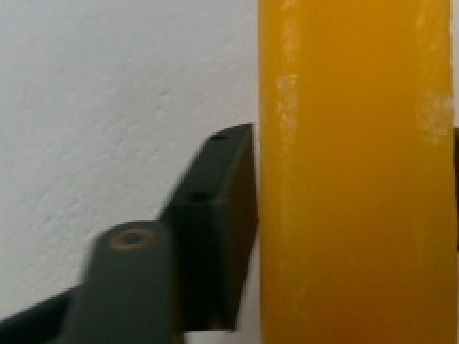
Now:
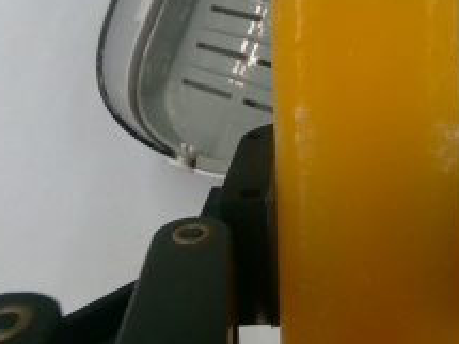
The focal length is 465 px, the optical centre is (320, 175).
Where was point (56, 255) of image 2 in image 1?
out of view
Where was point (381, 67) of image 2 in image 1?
moved
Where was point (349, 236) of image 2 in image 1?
moved
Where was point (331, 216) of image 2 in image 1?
moved
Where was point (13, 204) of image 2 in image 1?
out of view
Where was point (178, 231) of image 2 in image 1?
on the gripper
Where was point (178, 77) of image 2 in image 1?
out of view
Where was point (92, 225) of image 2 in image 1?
out of view
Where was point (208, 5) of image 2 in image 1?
out of view
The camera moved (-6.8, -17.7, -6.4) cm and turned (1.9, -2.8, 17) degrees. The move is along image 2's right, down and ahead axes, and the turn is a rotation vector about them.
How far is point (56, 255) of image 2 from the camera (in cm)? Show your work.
In image 1: out of view, so can't triangulate
Depth ≈ 22.2 cm
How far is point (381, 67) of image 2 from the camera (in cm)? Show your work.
In image 1: it moved, so can't triangulate
Depth ≈ 8.1 cm
